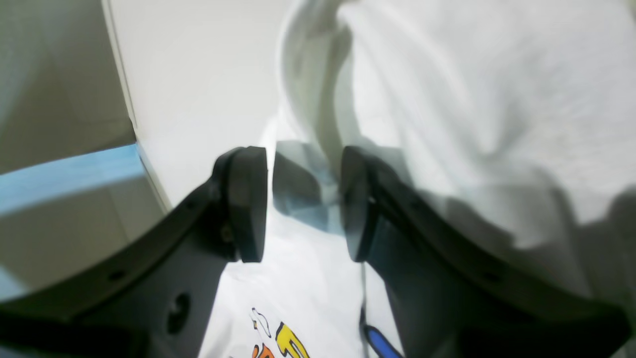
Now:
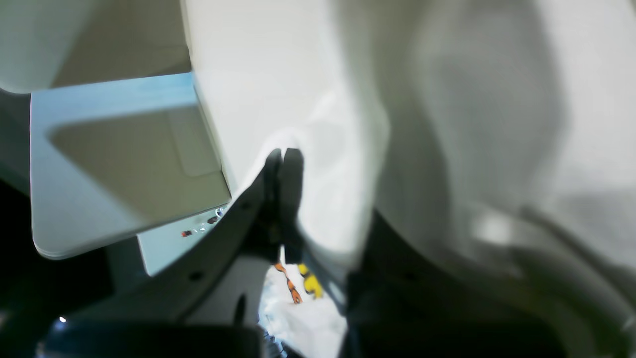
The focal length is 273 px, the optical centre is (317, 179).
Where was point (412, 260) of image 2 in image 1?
on the gripper
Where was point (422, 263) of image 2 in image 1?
on the gripper
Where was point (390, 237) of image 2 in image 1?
on the gripper
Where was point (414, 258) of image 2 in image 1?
on the gripper
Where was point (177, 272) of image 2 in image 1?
on the gripper
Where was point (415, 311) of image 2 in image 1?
on the gripper
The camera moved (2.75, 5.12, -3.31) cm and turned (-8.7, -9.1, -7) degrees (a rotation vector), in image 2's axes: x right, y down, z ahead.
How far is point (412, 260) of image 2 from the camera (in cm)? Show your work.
Same point in image 1: it moves with the camera, so can't triangulate
Depth by eye ≈ 6.5 cm
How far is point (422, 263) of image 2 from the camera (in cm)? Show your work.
Same point in image 1: it moves with the camera, so can't triangulate
Depth by eye ≈ 6.4 cm
